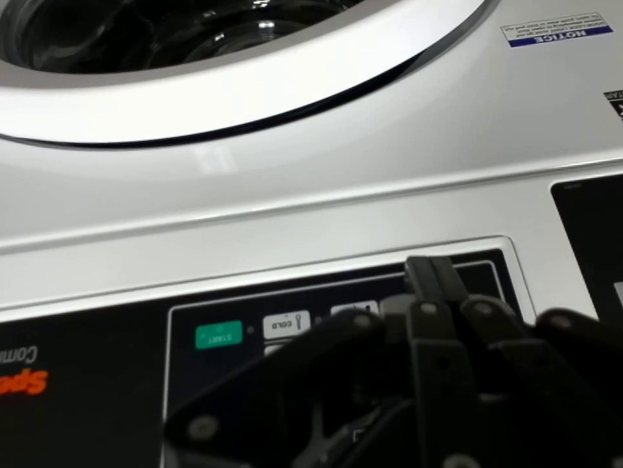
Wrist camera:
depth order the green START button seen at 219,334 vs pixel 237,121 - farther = pixel 237,121
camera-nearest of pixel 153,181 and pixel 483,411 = pixel 483,411
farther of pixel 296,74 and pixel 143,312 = pixel 296,74
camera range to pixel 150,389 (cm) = 23.0
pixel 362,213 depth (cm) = 26.6
